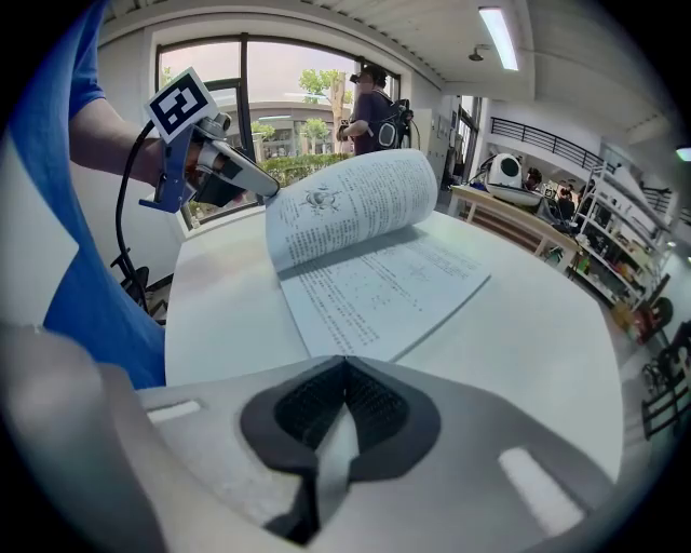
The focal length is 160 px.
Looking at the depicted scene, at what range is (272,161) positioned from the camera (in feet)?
5.78

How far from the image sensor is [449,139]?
252.2 cm

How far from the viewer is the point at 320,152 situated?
6.787ft

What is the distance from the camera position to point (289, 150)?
1824 mm

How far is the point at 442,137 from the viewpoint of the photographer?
7.609ft

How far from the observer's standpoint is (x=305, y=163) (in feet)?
6.69

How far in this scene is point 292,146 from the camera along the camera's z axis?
1.81 meters

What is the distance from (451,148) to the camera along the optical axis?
2660 millimetres

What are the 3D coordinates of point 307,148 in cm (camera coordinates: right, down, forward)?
(-59.2, -187.8, 193.9)

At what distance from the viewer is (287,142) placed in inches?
68.55
